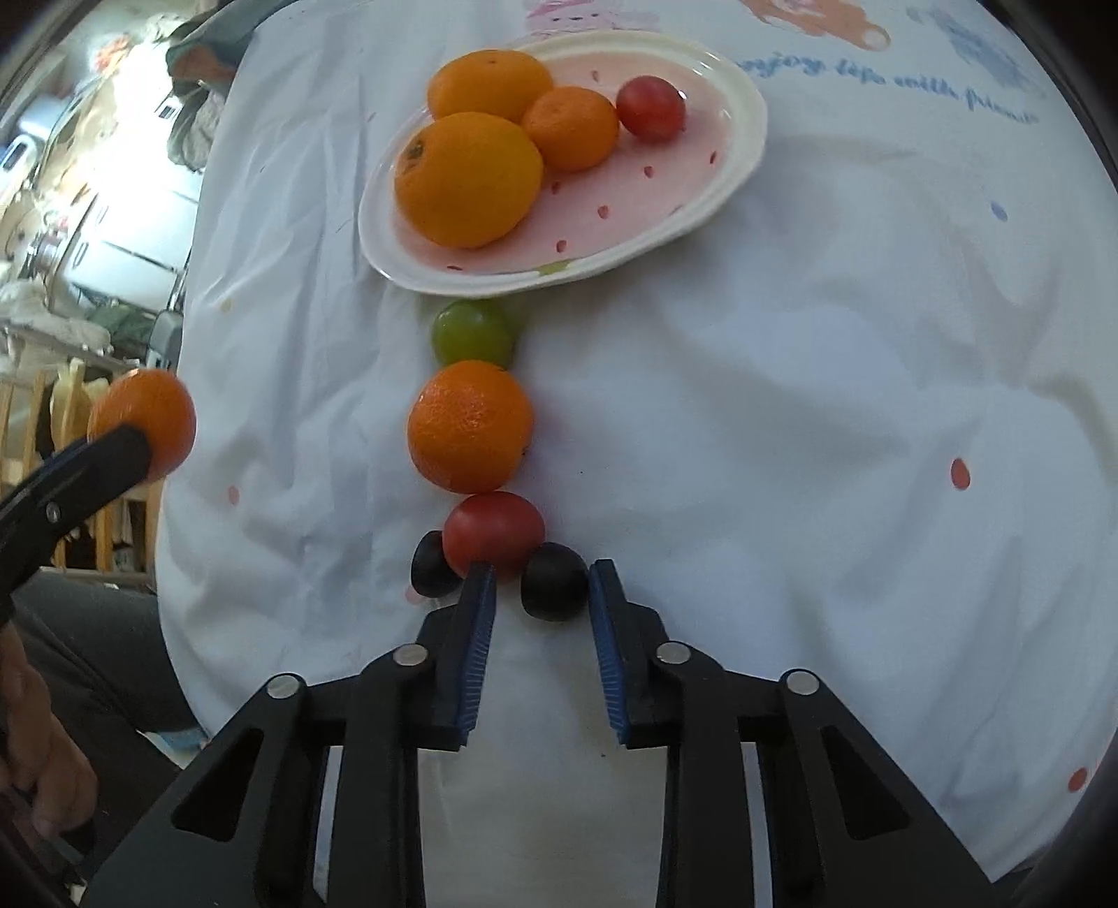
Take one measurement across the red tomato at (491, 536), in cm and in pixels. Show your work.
Real size ≈ 2.8 cm
Edge pixels: (454, 509), (526, 562)
Size in the image = sqrt((526 - 454)^2 + (562 - 509)^2) = 89 px
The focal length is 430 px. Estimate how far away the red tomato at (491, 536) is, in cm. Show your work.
Distance = focal length * real size / size in the image = 430 * 2.8 / 89 = 13.5 cm
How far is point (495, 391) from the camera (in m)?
0.132
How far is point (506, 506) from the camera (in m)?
0.134
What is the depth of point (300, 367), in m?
0.190
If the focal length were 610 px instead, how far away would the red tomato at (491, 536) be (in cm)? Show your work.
Distance = focal length * real size / size in the image = 610 * 2.8 / 89 = 19.2 cm
